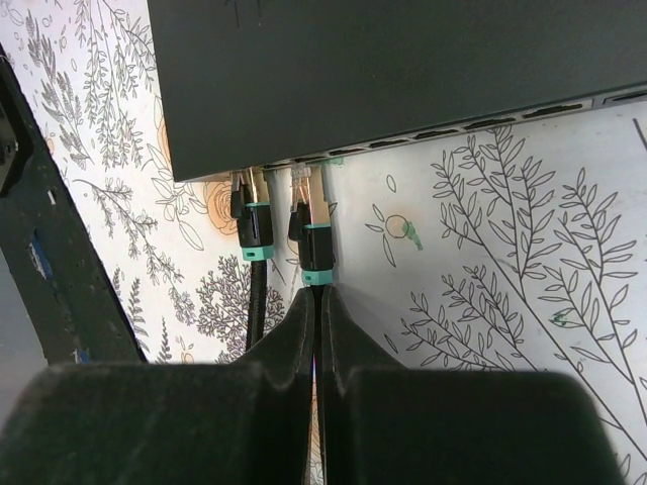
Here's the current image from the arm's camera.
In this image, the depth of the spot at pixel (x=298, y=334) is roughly 9.6 centimeters.
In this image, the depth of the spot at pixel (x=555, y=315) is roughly 11.3 centimeters.
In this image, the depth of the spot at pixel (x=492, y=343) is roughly 12.4 centimeters.
